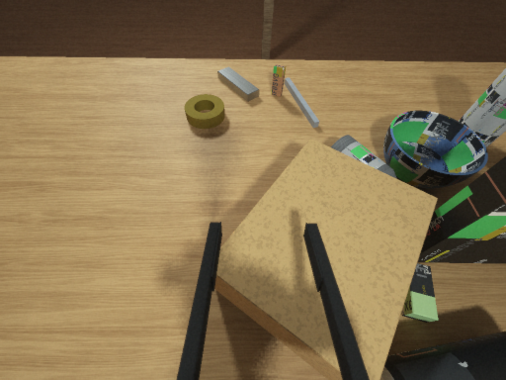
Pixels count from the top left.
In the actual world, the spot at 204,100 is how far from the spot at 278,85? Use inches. 5.1
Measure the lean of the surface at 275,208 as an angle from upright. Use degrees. 90
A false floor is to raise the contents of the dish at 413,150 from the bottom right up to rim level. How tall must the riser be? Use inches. 1.8
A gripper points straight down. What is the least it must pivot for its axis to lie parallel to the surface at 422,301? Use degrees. 90
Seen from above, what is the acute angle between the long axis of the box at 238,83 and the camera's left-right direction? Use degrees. 51
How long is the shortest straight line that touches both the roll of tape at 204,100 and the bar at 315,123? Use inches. 5.0
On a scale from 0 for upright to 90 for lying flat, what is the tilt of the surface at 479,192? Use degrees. 0
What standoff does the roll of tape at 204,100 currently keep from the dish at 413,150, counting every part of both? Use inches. 9.5
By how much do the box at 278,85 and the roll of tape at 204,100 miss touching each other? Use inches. 3.7
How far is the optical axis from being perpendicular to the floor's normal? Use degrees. 56
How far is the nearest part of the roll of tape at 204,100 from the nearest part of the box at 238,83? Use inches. 1.8
